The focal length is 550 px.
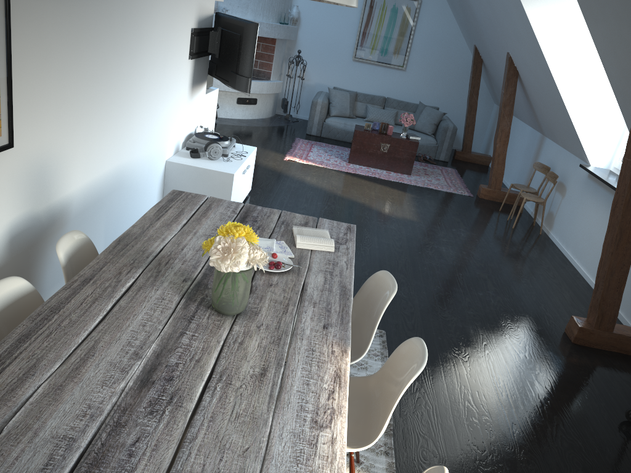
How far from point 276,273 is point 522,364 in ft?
6.78

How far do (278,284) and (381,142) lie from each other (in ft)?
18.4

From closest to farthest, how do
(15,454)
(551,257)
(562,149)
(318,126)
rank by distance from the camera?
(15,454) < (551,257) < (562,149) < (318,126)

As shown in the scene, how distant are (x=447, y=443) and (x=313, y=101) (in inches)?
273

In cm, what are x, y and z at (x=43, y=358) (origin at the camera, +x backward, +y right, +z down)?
(-170, -85, 38)

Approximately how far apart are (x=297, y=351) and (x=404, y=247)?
341 centimetres

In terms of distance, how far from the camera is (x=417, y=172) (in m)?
8.05

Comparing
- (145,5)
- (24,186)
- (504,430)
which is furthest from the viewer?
(145,5)

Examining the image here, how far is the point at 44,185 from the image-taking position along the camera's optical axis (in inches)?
111

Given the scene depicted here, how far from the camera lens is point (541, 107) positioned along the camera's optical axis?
6539 millimetres

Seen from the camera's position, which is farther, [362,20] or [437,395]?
[362,20]

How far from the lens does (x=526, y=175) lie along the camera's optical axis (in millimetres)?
7539

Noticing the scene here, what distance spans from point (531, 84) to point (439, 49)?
3574 millimetres

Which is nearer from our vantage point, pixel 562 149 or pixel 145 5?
pixel 145 5

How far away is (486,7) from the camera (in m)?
6.71

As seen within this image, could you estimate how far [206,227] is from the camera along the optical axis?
9.39 ft

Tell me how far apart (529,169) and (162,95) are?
5202 millimetres

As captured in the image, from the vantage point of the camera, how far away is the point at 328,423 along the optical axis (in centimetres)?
166

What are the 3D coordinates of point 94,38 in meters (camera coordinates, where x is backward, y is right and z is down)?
(-3.03, -1.22, -1.10)

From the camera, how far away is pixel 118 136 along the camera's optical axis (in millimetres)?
3610

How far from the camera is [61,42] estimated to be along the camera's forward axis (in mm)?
2705

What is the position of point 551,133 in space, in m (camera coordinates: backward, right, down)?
(-6.70, 2.90, -1.26)

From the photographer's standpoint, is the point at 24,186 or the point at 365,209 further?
the point at 365,209
